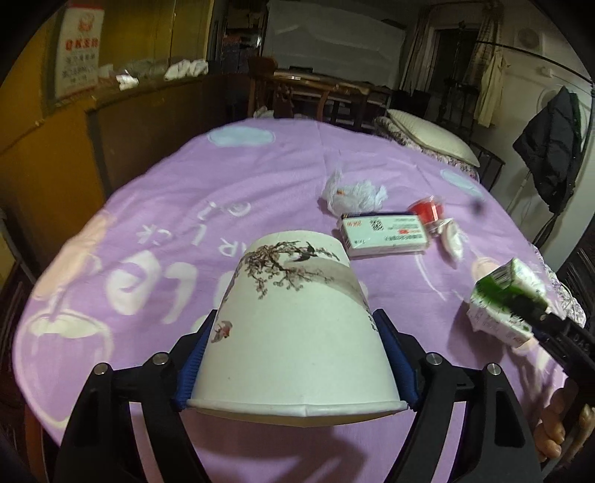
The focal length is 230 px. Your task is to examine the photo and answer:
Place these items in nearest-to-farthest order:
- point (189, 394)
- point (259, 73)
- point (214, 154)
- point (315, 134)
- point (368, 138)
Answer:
1. point (189, 394)
2. point (214, 154)
3. point (315, 134)
4. point (368, 138)
5. point (259, 73)

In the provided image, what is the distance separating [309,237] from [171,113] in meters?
0.591

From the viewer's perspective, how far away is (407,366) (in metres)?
0.067

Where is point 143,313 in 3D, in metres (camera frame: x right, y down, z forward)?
(-0.125, 0.049, 0.149)

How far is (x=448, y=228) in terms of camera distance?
0.819 feet

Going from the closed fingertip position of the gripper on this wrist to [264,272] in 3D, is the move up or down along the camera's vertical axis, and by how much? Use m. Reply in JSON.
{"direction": "up", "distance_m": 0.026}

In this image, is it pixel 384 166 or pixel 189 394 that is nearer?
pixel 189 394

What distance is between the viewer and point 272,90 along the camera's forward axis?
3.119 feet

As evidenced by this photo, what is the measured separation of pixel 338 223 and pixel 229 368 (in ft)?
0.673

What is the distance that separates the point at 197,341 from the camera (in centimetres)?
8.2

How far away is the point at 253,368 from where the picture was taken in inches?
2.45

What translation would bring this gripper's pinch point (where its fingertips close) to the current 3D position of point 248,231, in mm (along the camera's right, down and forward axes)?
(-52, -56, 104)

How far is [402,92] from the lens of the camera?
93.21 inches

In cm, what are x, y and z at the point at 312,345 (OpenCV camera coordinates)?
(0.4, 2.9, 6.8)

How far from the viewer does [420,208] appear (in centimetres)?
25.9

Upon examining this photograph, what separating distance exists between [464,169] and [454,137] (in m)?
0.250

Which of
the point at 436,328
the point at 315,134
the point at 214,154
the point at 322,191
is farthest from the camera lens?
the point at 315,134

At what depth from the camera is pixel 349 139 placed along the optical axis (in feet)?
1.826

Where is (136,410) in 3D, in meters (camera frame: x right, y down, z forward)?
(-0.111, 0.109, 0.098)

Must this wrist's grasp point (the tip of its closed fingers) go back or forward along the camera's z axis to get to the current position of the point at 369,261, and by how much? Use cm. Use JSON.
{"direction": "forward", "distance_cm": 9.9}

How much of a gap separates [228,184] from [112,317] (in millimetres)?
220

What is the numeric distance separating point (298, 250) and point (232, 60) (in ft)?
11.610

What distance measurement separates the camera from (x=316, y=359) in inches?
2.51

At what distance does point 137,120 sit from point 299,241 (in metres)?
0.441

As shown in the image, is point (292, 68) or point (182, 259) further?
point (292, 68)

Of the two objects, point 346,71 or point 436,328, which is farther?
point 346,71

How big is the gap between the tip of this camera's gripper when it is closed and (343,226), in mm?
130
